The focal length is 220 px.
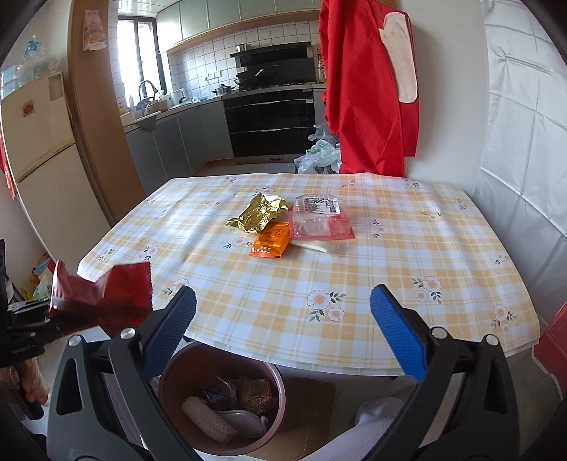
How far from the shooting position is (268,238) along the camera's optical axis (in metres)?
0.448

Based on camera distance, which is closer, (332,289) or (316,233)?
(332,289)

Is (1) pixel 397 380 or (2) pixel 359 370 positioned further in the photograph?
(1) pixel 397 380

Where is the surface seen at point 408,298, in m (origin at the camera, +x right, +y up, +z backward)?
(0.206, -0.118, -0.308)

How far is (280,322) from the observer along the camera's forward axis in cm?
31.0

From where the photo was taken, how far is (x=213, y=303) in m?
0.348

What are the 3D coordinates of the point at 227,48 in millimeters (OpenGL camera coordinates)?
(-682, 2149, -1898)

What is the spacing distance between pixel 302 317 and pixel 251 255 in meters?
0.174

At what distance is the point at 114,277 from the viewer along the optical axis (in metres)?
0.154

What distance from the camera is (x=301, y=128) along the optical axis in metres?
1.914

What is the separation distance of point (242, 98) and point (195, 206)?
166.5 centimetres

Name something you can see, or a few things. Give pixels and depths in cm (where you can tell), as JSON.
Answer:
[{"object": "orange packet", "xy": [270, 243], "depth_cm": 43.4}, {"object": "brown bin", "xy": [220, 400], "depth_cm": 36.2}, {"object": "clear pink tray", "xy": [320, 221]}]

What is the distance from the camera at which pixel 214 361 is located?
0.429 m

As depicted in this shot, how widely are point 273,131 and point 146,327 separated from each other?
2153 millimetres

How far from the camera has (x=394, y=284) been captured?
0.336m

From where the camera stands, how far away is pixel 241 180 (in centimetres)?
74.6

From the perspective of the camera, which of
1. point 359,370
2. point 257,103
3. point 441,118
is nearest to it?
point 359,370

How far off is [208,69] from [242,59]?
0.526m
